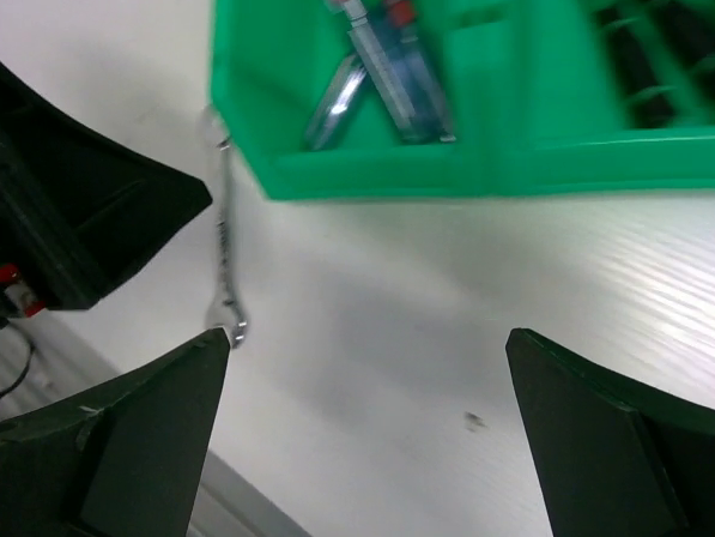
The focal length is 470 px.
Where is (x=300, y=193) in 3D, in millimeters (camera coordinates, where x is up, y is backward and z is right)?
(39, -246, -30)

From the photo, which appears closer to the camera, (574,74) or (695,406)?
(695,406)

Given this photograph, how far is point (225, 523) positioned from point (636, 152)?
311 mm

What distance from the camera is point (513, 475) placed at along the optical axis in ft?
0.753

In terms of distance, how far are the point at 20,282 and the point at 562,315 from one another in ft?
0.721

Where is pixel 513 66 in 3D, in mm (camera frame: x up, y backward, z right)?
(73, -167, 56)

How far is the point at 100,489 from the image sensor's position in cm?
8.1

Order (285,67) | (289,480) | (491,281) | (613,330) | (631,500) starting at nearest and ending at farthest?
1. (631,500)
2. (613,330)
3. (491,281)
4. (285,67)
5. (289,480)

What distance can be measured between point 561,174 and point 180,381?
0.162 m

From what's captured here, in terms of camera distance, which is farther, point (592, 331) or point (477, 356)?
point (477, 356)

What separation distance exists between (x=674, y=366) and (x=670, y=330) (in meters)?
0.016

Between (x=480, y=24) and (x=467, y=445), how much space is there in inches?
7.57

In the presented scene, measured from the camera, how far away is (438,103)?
220 mm

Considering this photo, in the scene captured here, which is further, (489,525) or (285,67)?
(285,67)

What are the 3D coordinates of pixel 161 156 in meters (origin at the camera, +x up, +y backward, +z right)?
(0.077, -0.325, -0.134)

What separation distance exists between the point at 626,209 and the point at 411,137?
105 mm

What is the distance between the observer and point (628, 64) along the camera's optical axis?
0.198m

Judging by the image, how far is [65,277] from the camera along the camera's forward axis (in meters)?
0.153

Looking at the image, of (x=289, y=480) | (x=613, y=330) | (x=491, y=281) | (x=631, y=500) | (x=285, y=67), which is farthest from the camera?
(x=289, y=480)

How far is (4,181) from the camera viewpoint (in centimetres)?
14.0

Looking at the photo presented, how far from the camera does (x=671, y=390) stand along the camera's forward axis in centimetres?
20.2

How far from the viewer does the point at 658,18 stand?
0.642 ft

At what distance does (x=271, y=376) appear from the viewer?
0.288m
